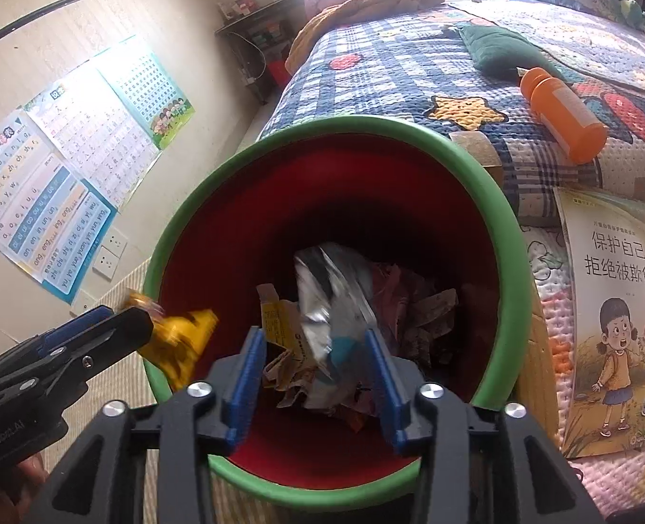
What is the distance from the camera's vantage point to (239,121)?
174.0 cm

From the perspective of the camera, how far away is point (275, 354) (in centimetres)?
27.2

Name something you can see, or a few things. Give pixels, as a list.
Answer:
- yellow wrapper (179, 343)
- orange bottle (564, 115)

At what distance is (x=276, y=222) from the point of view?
0.882 ft

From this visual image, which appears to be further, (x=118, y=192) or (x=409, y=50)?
(x=118, y=192)

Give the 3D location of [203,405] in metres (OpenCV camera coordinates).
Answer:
(-0.033, 0.041, 0.070)

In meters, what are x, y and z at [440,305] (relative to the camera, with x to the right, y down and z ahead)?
(0.116, 0.042, 0.268)

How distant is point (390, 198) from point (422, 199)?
3.8cm

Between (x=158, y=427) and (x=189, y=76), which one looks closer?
(x=158, y=427)

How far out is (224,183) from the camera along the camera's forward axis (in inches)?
8.49

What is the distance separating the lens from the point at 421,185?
18.1 centimetres

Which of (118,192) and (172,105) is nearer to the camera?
(118,192)

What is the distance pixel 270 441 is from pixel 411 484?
0.127 metres

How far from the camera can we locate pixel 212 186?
213mm

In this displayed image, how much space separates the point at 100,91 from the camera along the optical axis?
0.762m

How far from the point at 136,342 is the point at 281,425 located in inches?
5.89

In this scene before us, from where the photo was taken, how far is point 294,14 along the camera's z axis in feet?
5.529

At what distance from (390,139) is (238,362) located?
0.482ft
